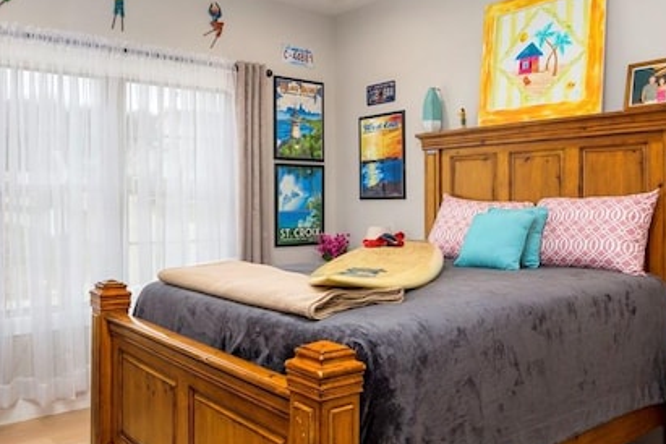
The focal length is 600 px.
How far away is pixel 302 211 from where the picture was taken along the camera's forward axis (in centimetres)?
475

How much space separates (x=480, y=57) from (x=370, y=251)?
1.81 meters

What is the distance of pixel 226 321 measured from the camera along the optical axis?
2082 mm

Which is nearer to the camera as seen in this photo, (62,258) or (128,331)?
(128,331)

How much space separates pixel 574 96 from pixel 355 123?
6.22ft

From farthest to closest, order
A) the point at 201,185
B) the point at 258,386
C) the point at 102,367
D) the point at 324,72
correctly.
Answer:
the point at 324,72 > the point at 201,185 > the point at 102,367 > the point at 258,386

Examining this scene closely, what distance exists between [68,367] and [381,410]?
2700 mm

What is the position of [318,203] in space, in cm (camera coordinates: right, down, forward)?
(-12, -16, 487)

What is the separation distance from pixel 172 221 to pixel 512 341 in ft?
8.72

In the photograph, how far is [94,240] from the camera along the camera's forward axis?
3705 millimetres

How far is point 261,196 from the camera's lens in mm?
4438

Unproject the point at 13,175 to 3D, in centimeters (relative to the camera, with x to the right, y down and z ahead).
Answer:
(-183, -27, 338)

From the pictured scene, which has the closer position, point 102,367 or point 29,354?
point 102,367

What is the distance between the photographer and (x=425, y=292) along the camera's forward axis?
7.20 ft

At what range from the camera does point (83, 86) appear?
3.63 m

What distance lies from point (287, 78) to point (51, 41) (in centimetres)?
176

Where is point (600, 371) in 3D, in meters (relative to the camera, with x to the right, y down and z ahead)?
(1.04, 0.58, 2.37)

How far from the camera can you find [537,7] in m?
3.50

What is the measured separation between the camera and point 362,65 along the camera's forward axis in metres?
4.74

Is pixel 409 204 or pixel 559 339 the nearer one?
pixel 559 339

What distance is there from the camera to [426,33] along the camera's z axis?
13.8 ft

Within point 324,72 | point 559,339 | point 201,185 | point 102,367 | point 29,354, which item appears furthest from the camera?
point 324,72

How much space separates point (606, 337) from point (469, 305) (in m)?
0.78
